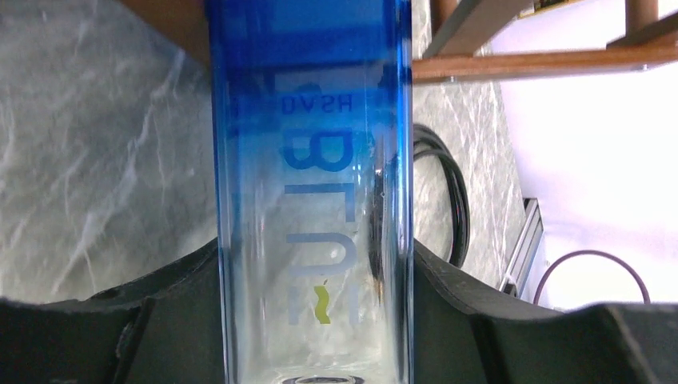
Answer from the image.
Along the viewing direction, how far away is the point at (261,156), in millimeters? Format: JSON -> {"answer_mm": 106}
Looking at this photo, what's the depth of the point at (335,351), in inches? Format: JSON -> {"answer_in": 4.3}
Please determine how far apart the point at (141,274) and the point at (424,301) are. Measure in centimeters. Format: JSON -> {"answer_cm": 12.0}
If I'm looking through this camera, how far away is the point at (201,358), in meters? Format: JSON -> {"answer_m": 0.092}
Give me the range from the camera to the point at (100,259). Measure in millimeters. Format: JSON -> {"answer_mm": 136}
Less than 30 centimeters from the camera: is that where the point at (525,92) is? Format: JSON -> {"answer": false}
